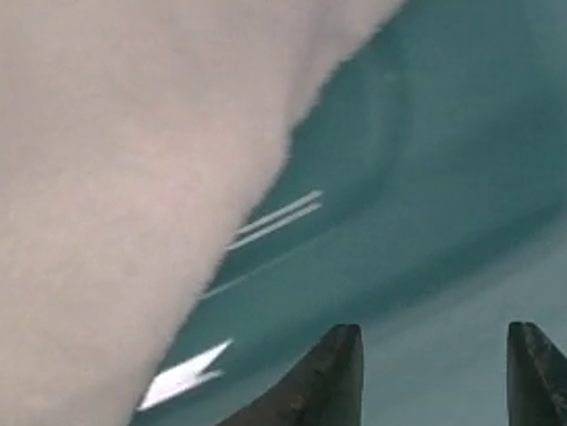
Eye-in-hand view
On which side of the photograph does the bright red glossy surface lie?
The glossy surface is teal, not red.
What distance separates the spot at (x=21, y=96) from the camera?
The spot at (x=21, y=96) sits about 24.5 cm away.
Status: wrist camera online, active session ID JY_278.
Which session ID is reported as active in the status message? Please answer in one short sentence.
The active session ID is JY_278.
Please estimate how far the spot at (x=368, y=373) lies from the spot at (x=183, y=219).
Roughly 8.3 cm in a straight line.
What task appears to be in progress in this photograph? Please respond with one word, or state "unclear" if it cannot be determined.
Unclear
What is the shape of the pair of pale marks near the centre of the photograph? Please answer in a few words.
Thin, parallel straight streaks
